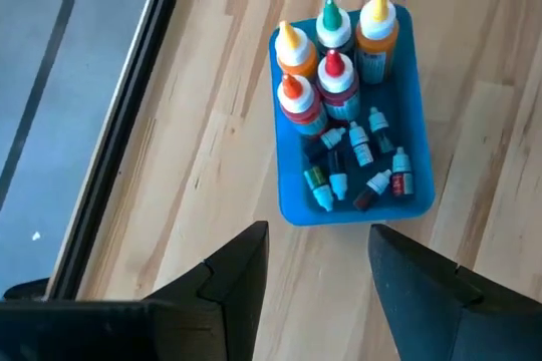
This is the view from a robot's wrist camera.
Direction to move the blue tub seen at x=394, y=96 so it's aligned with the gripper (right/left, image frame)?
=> left
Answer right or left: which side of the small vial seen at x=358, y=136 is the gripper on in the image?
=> left
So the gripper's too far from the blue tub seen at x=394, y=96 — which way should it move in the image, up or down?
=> up
